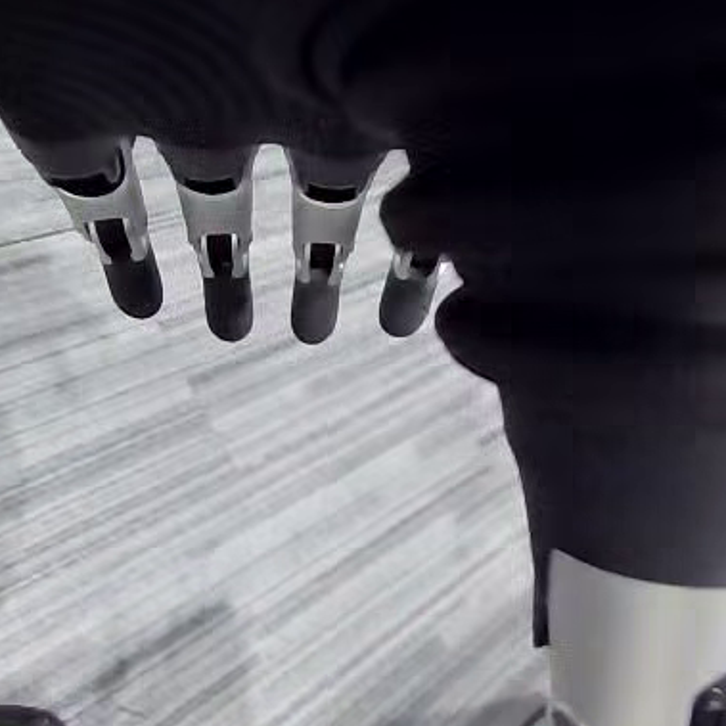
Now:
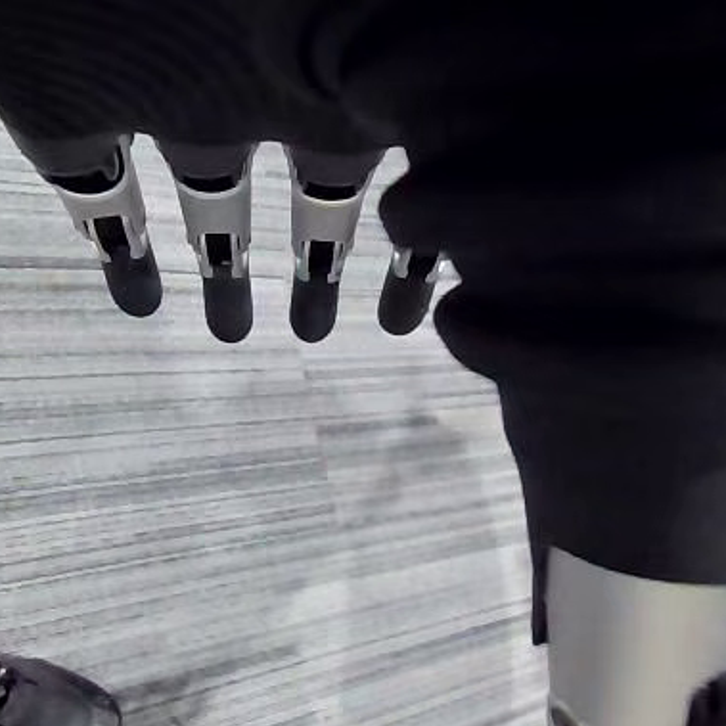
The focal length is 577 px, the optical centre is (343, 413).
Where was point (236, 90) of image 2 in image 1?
on the gripper
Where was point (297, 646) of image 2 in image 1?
[225, 601]
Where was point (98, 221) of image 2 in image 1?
on the gripper
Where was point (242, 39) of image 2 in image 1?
on the gripper
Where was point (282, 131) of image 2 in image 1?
on the gripper
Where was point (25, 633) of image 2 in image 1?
out of view
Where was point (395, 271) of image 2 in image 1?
on the gripper
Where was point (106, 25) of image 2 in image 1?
on the gripper
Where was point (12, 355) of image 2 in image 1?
out of view
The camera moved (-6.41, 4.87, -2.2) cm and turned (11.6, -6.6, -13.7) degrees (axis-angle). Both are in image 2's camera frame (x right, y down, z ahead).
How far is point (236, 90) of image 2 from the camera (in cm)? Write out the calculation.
In image 1: it moves with the camera, so can't triangulate
Depth by eye ≈ 7.1 cm
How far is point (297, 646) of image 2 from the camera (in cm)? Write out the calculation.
In image 1: (225, 601)
Lens distortion: small
Without the rotation = (225, 601) rotated by (-11.6, 6.6, 13.7) degrees = (227, 705)
Shift in x = 227 − 297 = -70 px
Pixels from centre = 227 − 343 = -116 px
Depth = (focal length × move right − pixels from centre × move ahead) ÷ shift = (577 × (-6.41) − (-116) × (-2.2)) ÷ (-70) = (-3698.57 − 255.2) ÷ (-70) = -3953.77 ÷ (-70) = 56.5 cm
